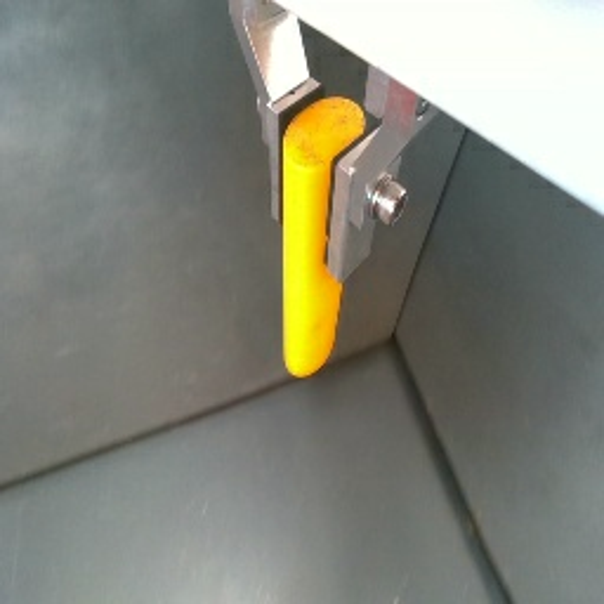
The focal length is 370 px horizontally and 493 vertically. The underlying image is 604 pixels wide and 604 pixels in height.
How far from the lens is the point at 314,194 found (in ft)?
0.400

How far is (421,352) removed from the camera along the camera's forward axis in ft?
0.799

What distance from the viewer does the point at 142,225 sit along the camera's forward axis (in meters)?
0.216

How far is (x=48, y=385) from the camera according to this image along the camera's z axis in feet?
0.712

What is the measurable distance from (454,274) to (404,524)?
120mm

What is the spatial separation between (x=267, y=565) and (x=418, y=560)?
0.083 metres

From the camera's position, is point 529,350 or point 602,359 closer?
point 602,359

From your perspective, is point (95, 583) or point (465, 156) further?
point (465, 156)

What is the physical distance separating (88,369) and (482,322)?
0.779 feet

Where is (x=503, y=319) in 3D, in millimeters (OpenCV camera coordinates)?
(121, 6, 212)

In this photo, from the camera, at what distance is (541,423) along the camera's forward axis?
18.9 cm

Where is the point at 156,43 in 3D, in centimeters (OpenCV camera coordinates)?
(-7.8, -11.0, 20.6)

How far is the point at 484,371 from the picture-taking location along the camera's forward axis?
0.699ft

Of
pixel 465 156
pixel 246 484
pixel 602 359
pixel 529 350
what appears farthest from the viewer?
pixel 465 156

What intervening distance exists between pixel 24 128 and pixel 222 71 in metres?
0.110

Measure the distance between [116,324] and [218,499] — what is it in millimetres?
99

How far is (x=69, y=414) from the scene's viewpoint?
8.74 inches

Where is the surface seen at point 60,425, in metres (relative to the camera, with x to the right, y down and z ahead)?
(-0.142, 0.055, 0.222)

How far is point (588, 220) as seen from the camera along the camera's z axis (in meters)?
0.193

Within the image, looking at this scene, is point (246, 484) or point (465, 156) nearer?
point (246, 484)

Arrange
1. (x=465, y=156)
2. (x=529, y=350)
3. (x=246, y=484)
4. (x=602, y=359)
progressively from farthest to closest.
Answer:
(x=465, y=156), (x=246, y=484), (x=529, y=350), (x=602, y=359)

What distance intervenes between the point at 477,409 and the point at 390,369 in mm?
62

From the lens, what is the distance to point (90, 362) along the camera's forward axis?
22.0 centimetres
